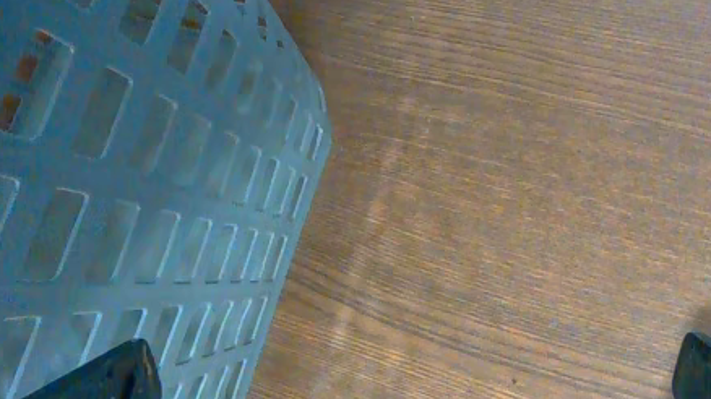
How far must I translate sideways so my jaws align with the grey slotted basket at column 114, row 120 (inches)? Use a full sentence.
The left/right gap between the gripper fingers and the grey slotted basket at column 114, row 120 measures 3.6 inches to the left.

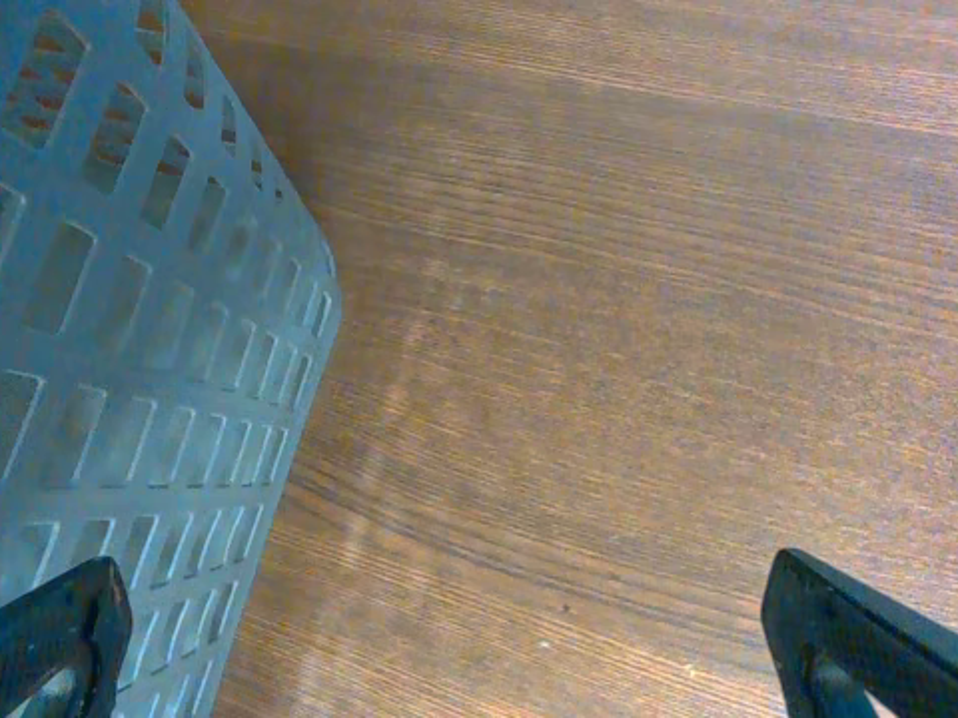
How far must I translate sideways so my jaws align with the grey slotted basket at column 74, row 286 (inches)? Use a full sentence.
The left/right gap between the gripper fingers and the grey slotted basket at column 74, row 286 measures 3.6 inches to the left.

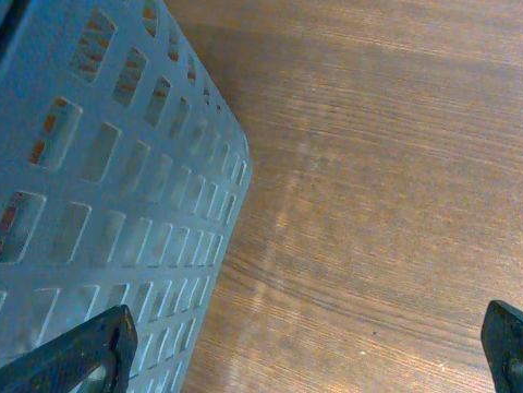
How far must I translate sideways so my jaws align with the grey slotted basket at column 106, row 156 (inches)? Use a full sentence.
The left/right gap between the gripper fingers and the grey slotted basket at column 106, row 156 measures 3.6 inches to the left.

